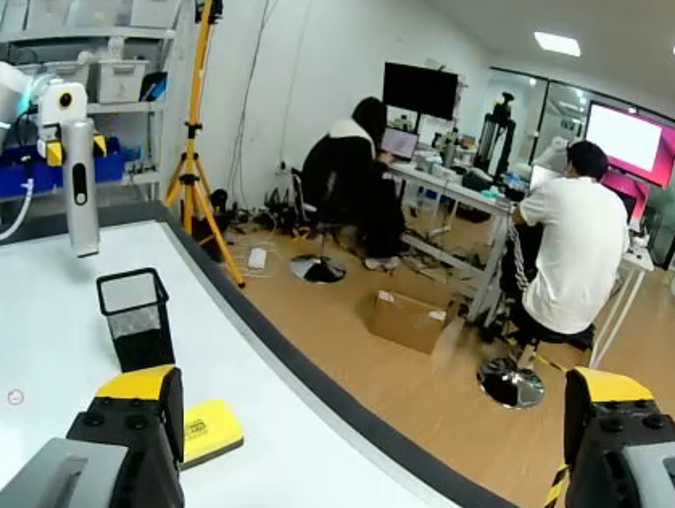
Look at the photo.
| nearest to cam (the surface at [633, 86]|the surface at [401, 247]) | the surface at [401, 247] |
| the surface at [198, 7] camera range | 161.8 cm |
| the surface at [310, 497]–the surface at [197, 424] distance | 12.2 cm |
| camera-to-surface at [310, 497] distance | 25.1 cm |
